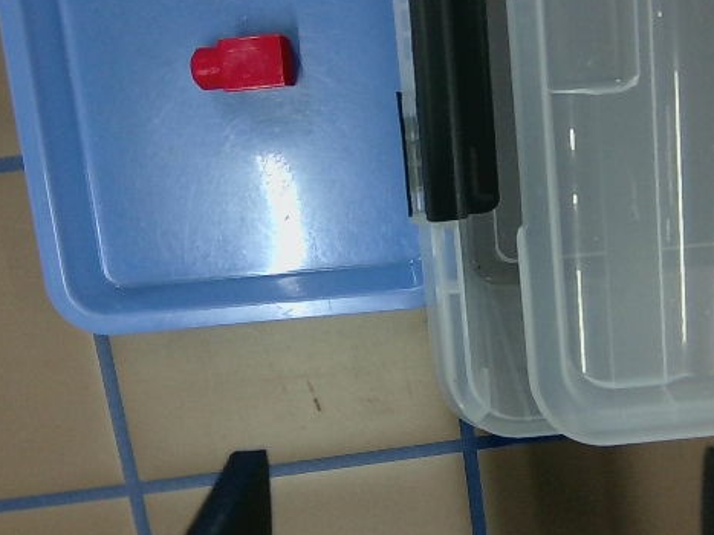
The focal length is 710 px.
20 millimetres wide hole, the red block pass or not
no
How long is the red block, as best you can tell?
61 millimetres
